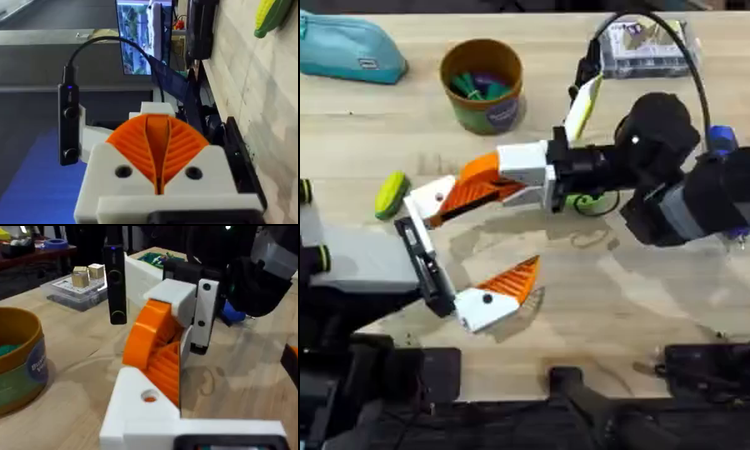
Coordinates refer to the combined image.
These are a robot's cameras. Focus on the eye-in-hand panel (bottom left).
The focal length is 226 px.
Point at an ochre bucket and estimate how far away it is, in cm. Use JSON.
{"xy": [10, 369], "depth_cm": 26.0}
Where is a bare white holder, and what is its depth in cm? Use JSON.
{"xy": [145, 413], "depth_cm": 7.6}
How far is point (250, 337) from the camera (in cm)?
50.3
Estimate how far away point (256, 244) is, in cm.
27.4
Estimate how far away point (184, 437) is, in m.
0.065
